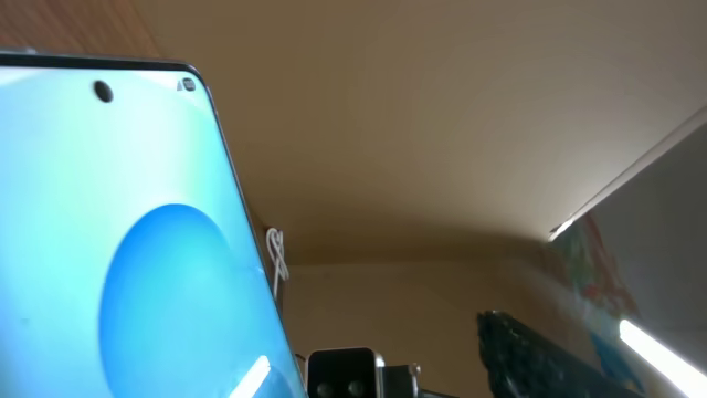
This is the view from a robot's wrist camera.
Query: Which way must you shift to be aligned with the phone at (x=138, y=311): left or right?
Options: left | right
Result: left
